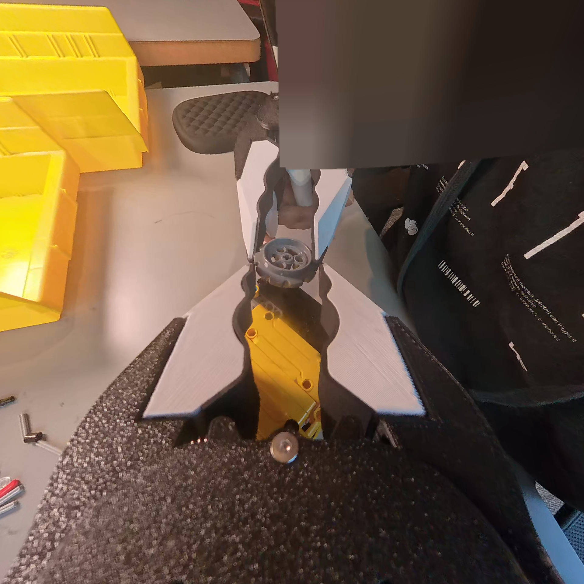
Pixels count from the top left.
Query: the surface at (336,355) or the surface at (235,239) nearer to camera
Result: The closer one is the surface at (336,355).
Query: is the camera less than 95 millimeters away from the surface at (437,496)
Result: yes
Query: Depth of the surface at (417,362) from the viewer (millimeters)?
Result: Roughly 77 millimeters.
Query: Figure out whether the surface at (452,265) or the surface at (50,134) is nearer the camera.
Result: The surface at (452,265) is nearer the lens.
